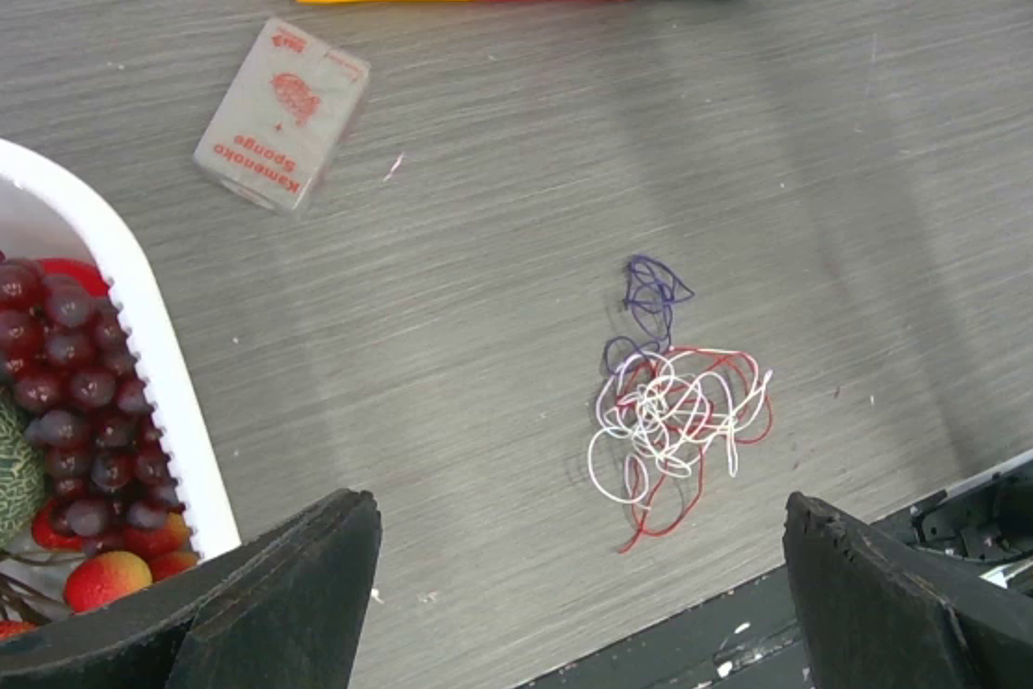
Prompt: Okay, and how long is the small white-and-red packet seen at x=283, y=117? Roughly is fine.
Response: 116 mm

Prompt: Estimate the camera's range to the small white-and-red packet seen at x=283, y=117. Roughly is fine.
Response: 462 mm

